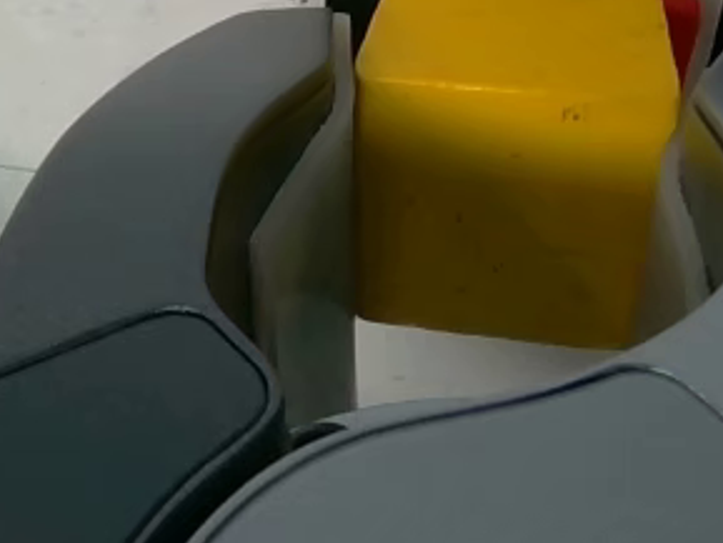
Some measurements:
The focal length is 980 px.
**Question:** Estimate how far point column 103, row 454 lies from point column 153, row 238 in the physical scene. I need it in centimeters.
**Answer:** A string stretched from point column 153, row 238 to point column 103, row 454 would measure 2.1 centimeters.

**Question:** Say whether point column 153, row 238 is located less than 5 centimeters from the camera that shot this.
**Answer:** No.

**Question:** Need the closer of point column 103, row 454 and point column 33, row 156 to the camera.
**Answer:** Point column 103, row 454 and point column 33, row 156 differ in depth, and the closer of them is point column 103, row 454.

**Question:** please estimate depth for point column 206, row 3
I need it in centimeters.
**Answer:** The camera sees point column 206, row 3 at a depth of 20.1 centimeters.

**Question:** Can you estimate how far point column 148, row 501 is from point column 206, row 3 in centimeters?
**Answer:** The Euclidean distance from point column 206, row 3 to point column 148, row 501 measures 15.4 centimeters.

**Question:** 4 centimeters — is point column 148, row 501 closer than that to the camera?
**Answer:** No.

